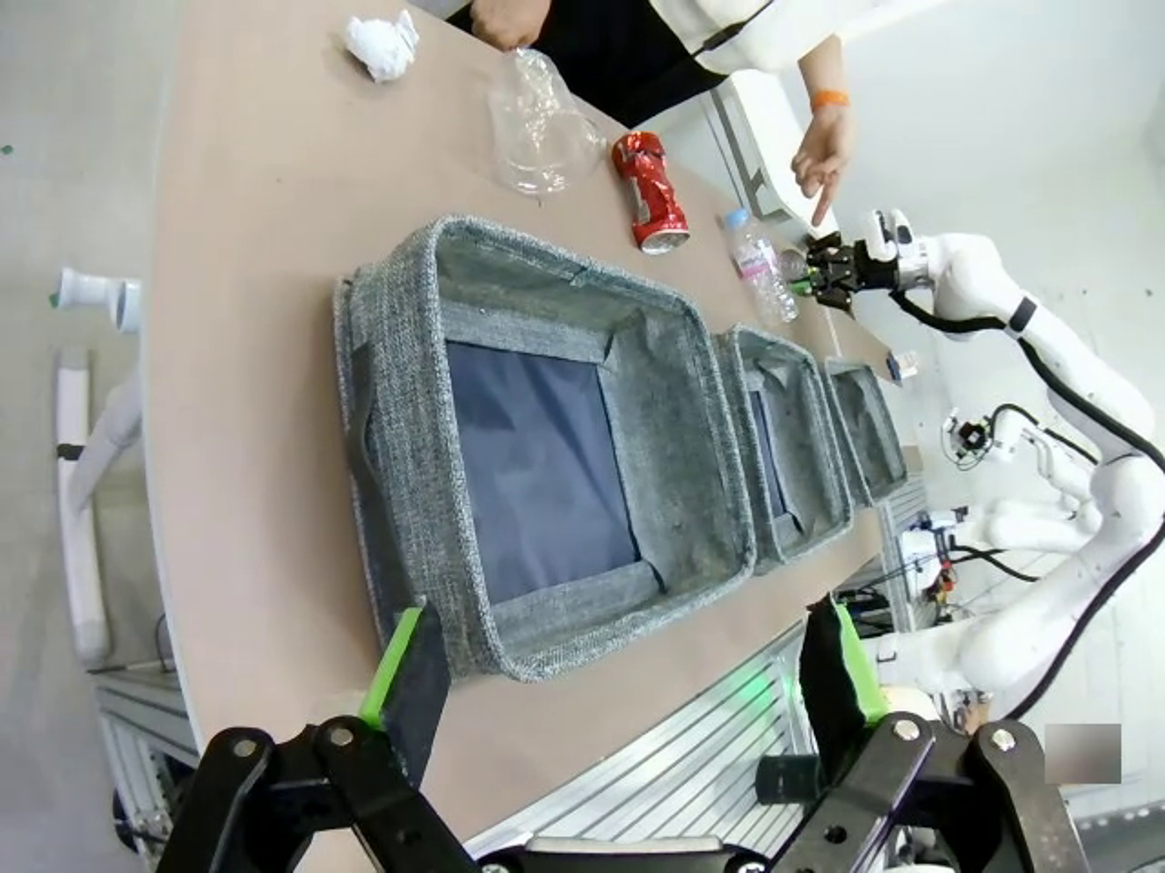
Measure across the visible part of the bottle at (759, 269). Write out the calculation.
Actual span ≈ 16.8 cm
Edge pixels: (736, 209), (780, 321)
Span in pixels = √((780 − 736)² + (321 − 209)²) = 120 px
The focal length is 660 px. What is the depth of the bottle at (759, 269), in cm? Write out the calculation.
Distance from the camera = focal length × actual span ÷ span in pixels = 660 × 16.8 ÷ 120 = 92.4 cm
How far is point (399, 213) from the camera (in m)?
0.397
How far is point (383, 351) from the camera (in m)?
0.293
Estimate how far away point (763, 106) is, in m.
1.413
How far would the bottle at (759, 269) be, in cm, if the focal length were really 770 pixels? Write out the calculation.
Distance from the camera = focal length × actual span ÷ span in pixels = 770 × 16.8 ÷ 120 = 107.8 cm
